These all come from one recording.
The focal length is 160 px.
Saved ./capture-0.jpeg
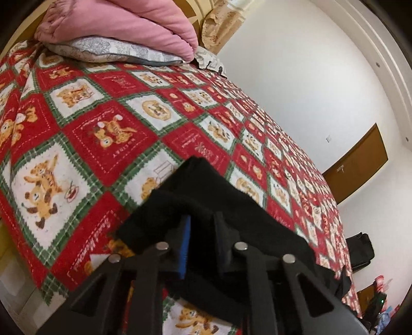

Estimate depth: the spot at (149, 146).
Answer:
176mm
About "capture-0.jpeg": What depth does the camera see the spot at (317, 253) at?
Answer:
303mm
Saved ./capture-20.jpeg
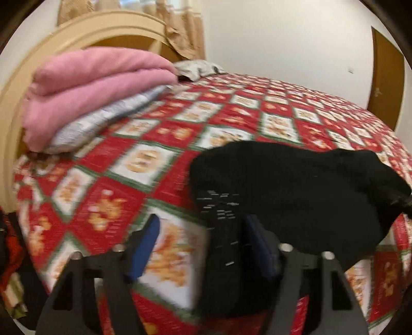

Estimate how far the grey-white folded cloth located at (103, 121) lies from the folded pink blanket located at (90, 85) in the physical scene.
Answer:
101mm
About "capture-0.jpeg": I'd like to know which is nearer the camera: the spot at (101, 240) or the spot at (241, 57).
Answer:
the spot at (101, 240)
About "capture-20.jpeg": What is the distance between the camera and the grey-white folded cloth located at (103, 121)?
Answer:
297mm
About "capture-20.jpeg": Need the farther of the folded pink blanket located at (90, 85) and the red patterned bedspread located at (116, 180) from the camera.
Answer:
the folded pink blanket
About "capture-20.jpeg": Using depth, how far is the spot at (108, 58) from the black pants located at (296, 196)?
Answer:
473mm
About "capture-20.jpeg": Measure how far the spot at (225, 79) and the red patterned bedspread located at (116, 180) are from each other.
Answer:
888mm
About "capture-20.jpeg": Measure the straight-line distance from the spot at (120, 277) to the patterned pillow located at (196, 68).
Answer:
961mm
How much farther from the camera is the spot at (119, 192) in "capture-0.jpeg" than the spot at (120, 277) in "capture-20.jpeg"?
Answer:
78mm
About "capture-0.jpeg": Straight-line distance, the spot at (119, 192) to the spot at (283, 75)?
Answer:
2301mm
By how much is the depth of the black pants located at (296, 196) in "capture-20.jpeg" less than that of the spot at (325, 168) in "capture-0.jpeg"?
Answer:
1952mm
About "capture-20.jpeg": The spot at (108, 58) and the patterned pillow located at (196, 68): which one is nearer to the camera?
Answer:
the spot at (108, 58)
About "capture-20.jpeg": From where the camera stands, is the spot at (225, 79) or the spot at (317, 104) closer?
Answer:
the spot at (317, 104)
